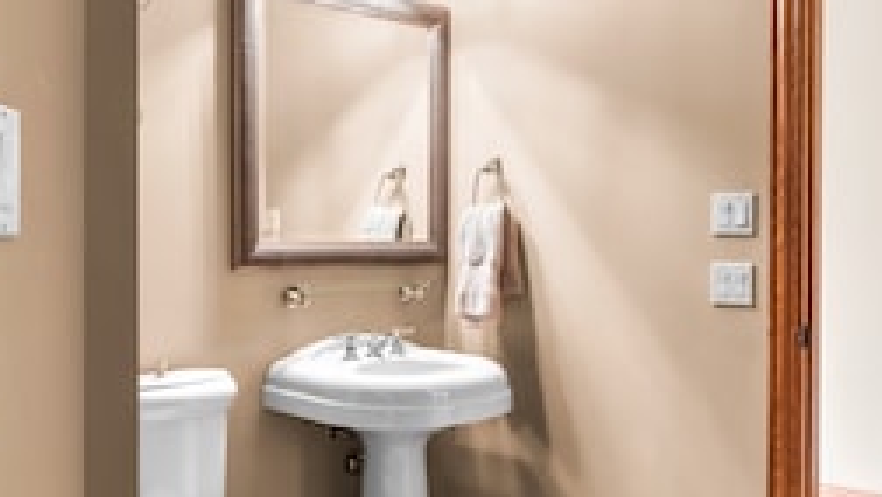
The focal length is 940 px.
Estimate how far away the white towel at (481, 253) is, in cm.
279.1
